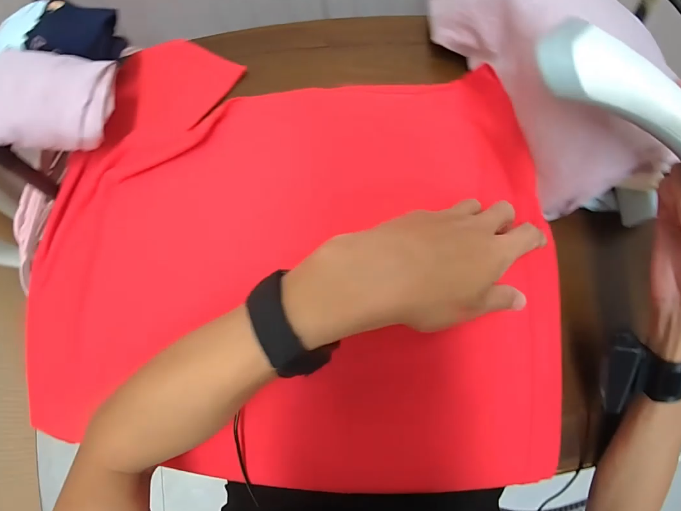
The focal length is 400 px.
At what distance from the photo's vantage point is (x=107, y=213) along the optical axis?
1.258 ft

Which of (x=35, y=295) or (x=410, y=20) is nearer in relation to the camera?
(x=35, y=295)

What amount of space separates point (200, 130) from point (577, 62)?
37.0 centimetres

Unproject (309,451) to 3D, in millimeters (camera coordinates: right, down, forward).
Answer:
(-22, 170, 313)

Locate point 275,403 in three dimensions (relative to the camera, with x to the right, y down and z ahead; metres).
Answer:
(-0.054, 0.129, 0.324)

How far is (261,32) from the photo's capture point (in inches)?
17.46

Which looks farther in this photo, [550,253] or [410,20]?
[410,20]

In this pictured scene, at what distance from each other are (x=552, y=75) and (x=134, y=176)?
1.356 feet

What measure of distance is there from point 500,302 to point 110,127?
489 millimetres

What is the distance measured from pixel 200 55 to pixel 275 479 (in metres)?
0.508

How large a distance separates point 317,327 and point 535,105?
272mm

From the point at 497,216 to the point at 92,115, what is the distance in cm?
40.0

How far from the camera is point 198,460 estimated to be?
1.003 ft

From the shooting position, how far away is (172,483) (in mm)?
924

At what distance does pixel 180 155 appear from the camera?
393mm

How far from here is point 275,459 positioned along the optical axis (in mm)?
312

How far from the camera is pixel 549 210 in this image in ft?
1.118

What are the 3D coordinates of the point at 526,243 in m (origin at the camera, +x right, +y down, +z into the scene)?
(0.133, -0.007, 0.260)

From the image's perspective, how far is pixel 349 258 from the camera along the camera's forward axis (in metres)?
0.212

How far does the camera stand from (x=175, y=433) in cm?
22.4
